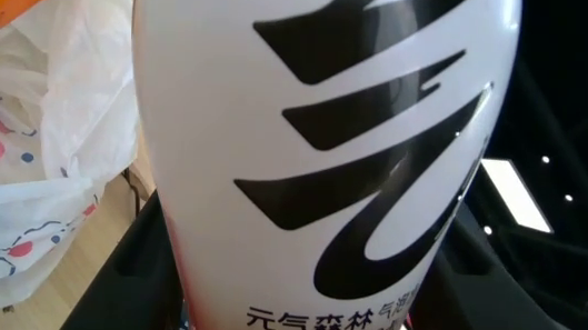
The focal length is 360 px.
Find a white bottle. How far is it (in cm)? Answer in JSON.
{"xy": [330, 147], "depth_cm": 5.4}
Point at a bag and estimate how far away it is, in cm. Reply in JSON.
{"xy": [20, 227], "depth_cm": 16.6}
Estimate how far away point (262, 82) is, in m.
0.050
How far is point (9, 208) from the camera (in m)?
0.165
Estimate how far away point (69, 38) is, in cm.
25.5
